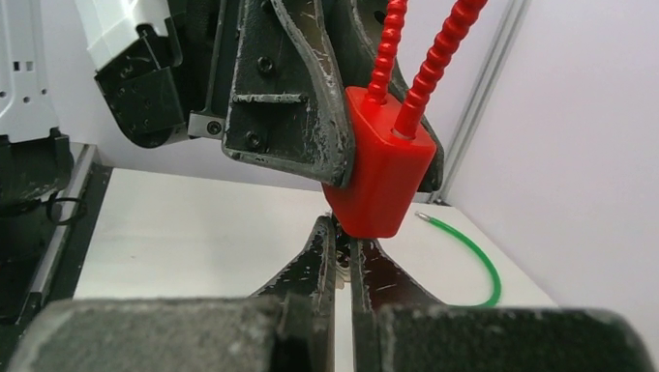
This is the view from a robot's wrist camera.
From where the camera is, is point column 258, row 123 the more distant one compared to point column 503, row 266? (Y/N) N
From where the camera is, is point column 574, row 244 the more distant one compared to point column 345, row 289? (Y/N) Y
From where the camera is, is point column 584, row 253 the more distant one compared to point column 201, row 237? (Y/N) Y
